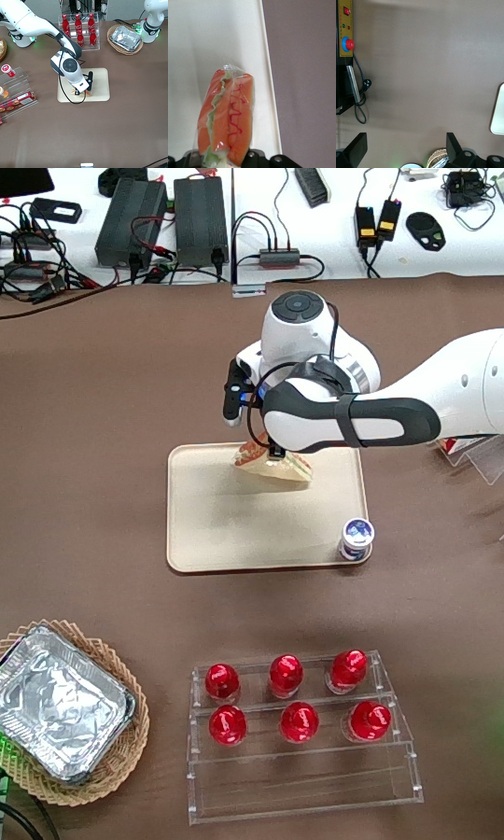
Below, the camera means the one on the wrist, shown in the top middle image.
- camera depth of the sandwich at x=226, y=116: 133 millimeters
- greater camera distance (pixel x=213, y=28, pixel x=252, y=78): pixel x=213, y=28
- pixel x=210, y=34 camera range: 231 millimeters
- farther one between pixel x=204, y=30 and pixel x=199, y=161: pixel x=204, y=30
